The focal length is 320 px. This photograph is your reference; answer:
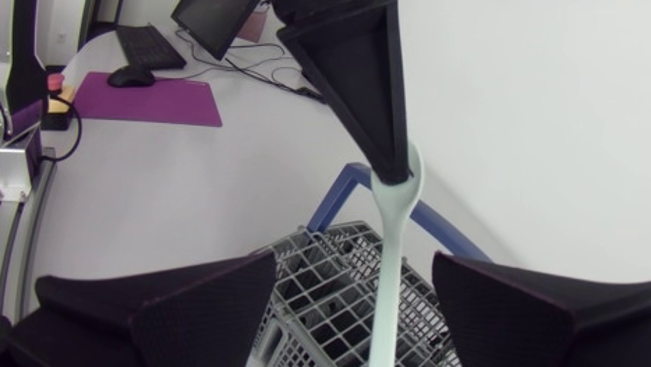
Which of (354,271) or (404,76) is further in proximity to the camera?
(404,76)

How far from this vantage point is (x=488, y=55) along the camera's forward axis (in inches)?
28.02

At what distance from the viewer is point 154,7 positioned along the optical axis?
3.157 metres

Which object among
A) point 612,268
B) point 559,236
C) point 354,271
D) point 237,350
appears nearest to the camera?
point 237,350

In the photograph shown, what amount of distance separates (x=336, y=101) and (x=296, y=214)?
39.3 centimetres

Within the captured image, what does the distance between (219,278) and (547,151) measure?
746 millimetres

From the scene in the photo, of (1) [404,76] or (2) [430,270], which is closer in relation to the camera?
(2) [430,270]

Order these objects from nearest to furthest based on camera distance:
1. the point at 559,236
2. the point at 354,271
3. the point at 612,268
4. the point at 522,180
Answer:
the point at 354,271, the point at 612,268, the point at 559,236, the point at 522,180

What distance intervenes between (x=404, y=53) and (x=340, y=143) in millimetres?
426

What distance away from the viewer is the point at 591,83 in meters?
0.485

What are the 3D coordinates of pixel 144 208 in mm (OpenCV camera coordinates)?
(-251, 35, 387)

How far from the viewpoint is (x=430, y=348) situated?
22.6 centimetres

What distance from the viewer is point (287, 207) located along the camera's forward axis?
1.687 ft

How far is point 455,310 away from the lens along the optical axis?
86 mm

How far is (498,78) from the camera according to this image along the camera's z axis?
0.693 meters

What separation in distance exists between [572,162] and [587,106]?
133 mm

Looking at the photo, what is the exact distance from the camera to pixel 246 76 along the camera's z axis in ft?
3.165

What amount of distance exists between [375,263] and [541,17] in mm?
735

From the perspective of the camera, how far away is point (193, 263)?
1.165 ft

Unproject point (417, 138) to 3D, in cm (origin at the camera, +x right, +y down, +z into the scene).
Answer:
(27.8, -13.6, 92.7)

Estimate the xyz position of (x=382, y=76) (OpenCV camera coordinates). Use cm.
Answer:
(2.2, -4.3, 12.0)

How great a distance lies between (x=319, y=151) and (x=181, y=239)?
41.2 cm

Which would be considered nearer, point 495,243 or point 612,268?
point 612,268
